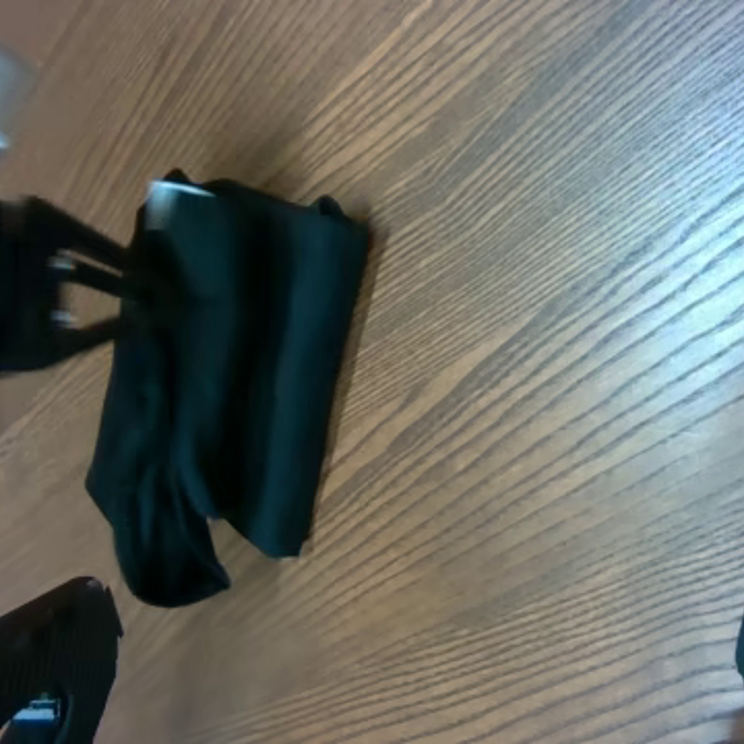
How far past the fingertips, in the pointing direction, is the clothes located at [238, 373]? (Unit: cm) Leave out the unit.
27.3
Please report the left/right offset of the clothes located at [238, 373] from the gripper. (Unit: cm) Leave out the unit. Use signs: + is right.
-10.9
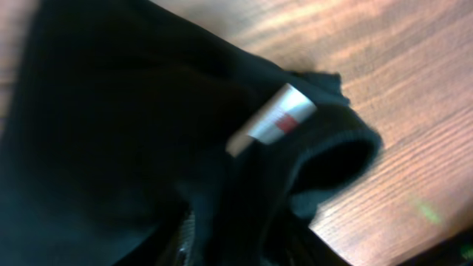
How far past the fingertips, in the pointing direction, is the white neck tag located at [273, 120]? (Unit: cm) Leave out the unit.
2.1
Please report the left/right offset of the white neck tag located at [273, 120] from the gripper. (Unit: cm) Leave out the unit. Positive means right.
+1.6
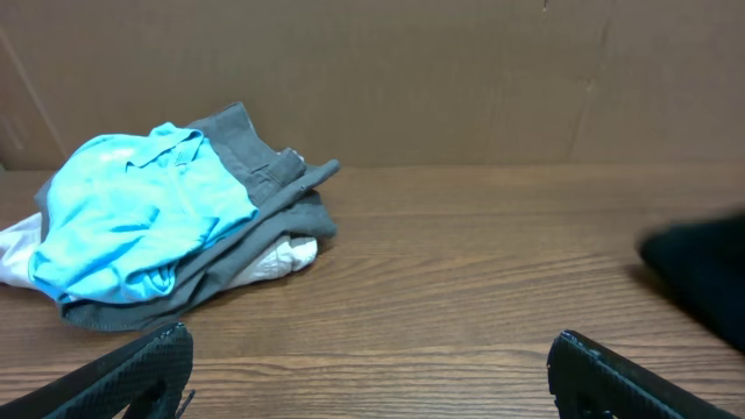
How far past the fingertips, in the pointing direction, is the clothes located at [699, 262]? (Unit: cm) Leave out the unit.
21.4
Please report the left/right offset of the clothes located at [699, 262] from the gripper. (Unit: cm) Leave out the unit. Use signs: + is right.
+29.5
